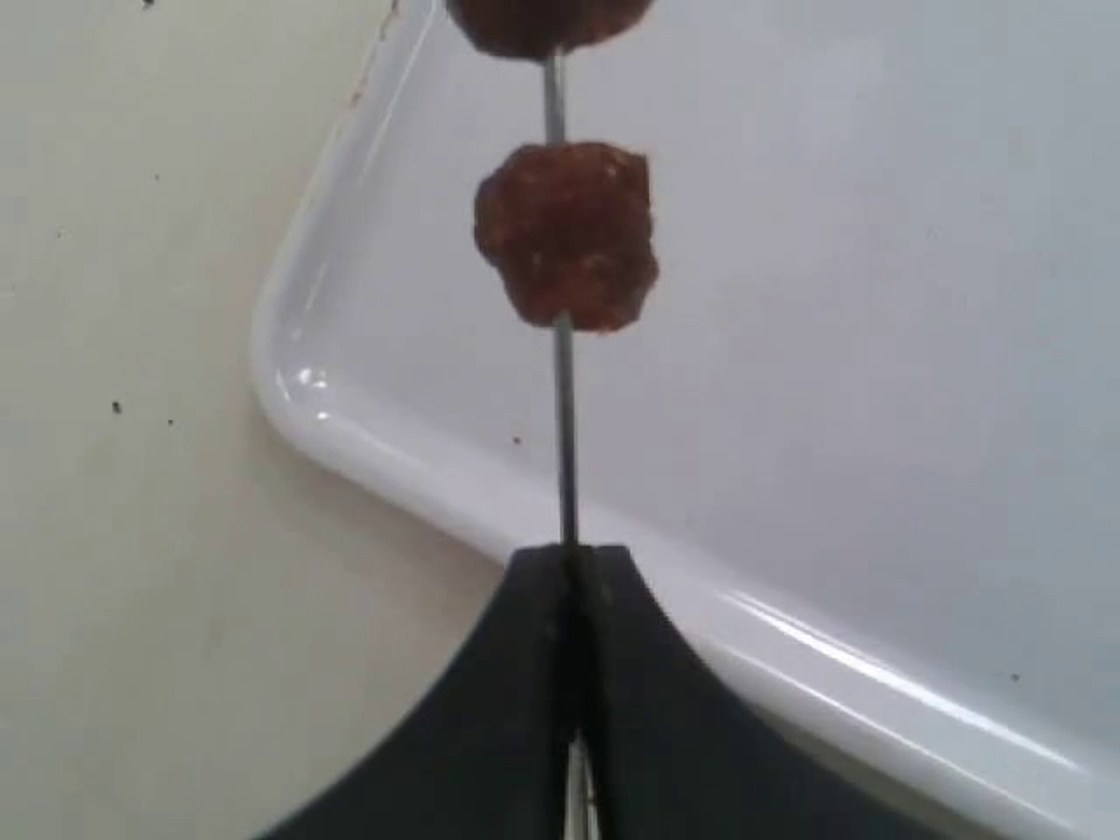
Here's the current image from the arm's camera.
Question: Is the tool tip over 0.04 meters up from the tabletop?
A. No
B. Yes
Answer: B

